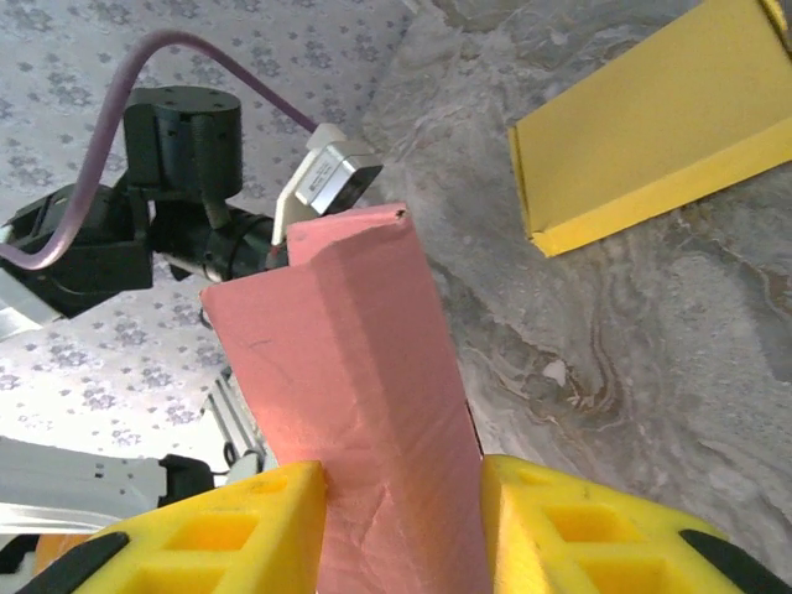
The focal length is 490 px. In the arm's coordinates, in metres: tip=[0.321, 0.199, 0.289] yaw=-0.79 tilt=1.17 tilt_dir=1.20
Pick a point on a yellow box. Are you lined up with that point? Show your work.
Yellow box: pixel (686, 116)
Spot straight below the gripper: (403, 480)
Gap right in the image: about 0.062 m
Gap up in the image: about 0.262 m
Image right, in the arm's axes = (cos(yaw), sin(yaw)) = (cos(-0.79), sin(-0.79)) = (0.704, -0.710)
Image up, in the arm's axes = (-sin(yaw), cos(yaw)) = (0.710, 0.704)
Move = gap right * image right + gap up * image up = 0.062 * (0.704, -0.710) + 0.262 * (0.710, 0.704) = (0.230, 0.140) m
Target = tip + move = (0.321, 0.199) + (0.230, 0.140) = (0.551, 0.339) m
Distance to move = sqrt(0.230^2 + 0.140^2) = 0.269 m
Lined up (within 0.02 m)? 0.269 >= 0.02, so no
